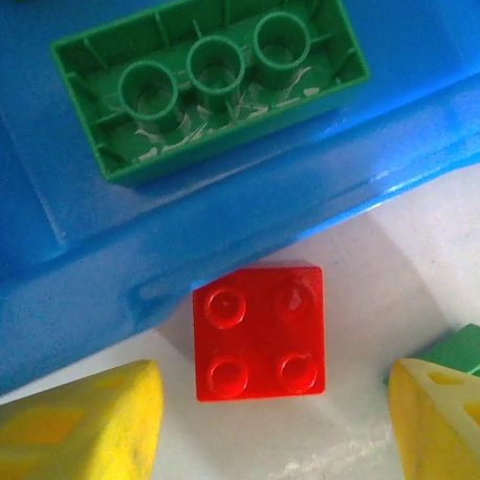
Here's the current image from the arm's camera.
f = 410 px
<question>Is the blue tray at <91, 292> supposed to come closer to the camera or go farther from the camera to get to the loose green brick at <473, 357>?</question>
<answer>farther</answer>
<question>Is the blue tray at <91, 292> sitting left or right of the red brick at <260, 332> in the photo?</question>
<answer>left</answer>
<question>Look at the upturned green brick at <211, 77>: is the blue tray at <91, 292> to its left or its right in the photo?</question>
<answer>left</answer>
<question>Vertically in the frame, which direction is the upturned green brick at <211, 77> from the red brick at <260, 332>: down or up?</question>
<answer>up</answer>
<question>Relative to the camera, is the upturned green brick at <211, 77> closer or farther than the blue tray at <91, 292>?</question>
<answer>farther</answer>
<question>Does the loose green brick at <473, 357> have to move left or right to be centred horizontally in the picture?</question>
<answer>left</answer>
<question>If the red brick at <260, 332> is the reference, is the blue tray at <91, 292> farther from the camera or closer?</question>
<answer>closer</answer>
